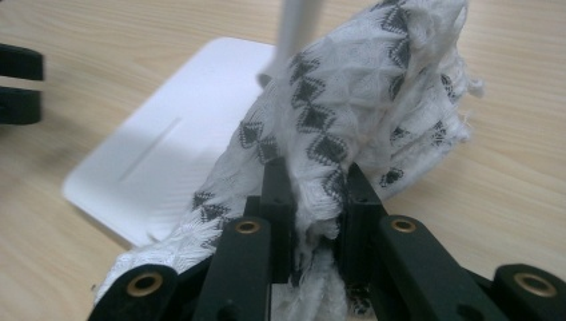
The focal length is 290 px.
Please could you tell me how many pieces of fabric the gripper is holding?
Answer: The gripper is holding one piece of fabric.
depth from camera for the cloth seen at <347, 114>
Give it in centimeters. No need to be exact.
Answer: 8 cm.
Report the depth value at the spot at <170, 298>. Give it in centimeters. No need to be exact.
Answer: 5 cm.
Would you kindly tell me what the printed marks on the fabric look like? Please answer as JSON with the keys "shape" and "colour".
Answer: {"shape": "diamonds", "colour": "black"}
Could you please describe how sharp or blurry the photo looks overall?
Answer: Slightly soft and blurry
